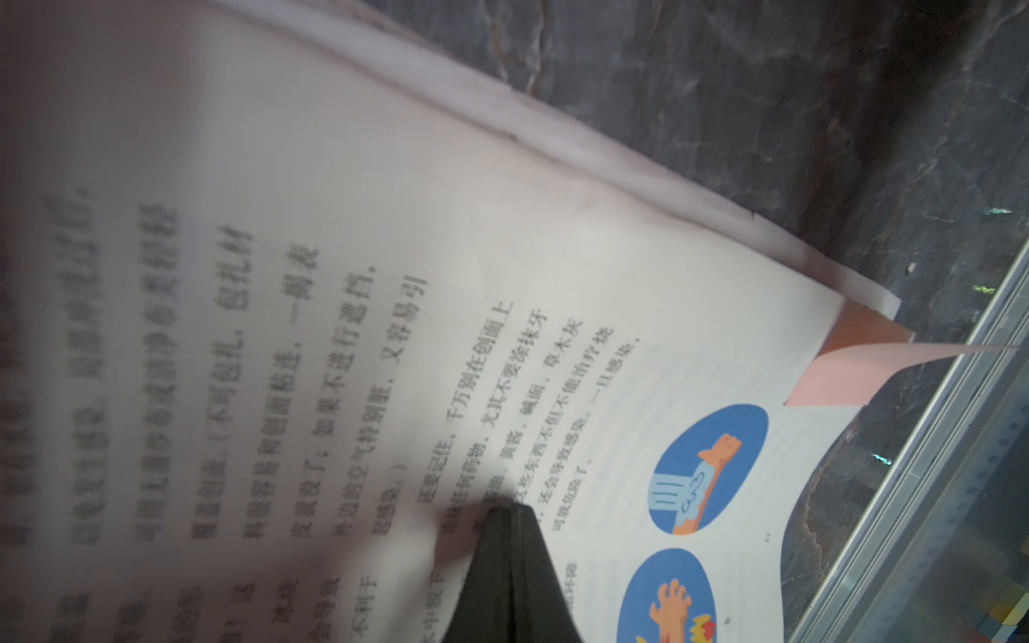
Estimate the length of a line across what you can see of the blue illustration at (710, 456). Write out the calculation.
True size ≈ 4.7 cm
Edge pixels: (660, 529), (748, 404)
Apparent size = √((748 − 660)² + (529 − 404)²) = 153 px
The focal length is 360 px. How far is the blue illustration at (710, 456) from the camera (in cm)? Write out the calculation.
Depth = focal length × true size ÷ apparent size = 360 × 4.7 ÷ 153 = 11.1 cm
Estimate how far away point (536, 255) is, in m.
0.073
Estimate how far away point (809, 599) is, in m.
0.197
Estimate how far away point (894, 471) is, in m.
0.185
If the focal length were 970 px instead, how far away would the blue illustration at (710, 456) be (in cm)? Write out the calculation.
Depth = focal length × true size ÷ apparent size = 970 × 4.7 ÷ 153 = 29.8 cm
